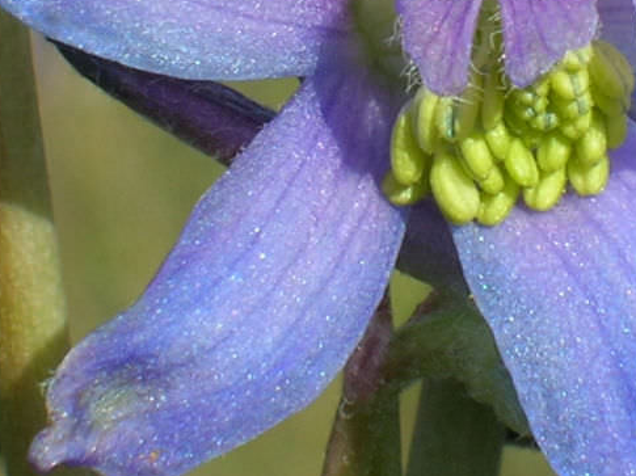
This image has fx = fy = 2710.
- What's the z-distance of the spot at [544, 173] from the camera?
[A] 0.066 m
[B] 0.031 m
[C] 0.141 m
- [A]
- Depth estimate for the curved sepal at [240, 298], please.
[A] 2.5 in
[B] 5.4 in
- [A]
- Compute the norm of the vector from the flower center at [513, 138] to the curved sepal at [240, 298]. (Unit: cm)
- 0.8 cm
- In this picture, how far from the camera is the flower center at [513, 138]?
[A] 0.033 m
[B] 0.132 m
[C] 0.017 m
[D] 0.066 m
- [D]
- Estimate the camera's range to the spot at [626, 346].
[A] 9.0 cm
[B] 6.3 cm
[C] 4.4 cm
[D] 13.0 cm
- [B]
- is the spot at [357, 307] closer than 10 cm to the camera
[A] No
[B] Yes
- [B]
